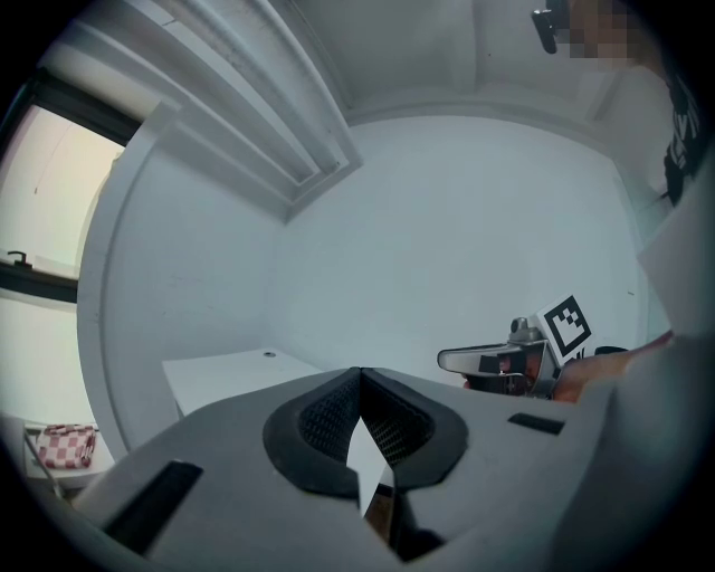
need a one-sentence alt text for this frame Fisheye wrist-camera view of a dark-tipped gripper in a white room, with a person's hand near a device carrying a black-and-white square marker.
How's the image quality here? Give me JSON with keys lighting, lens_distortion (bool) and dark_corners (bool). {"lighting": "soft indoor light, brighter at the window on the left", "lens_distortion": true, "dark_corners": true}
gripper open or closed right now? Closed, fingertips touching
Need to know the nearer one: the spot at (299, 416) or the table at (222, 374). spot at (299, 416)
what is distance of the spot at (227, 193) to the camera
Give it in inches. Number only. 27.3
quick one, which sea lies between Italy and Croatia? The Adriatic Sea lies between Italy and Croatia.
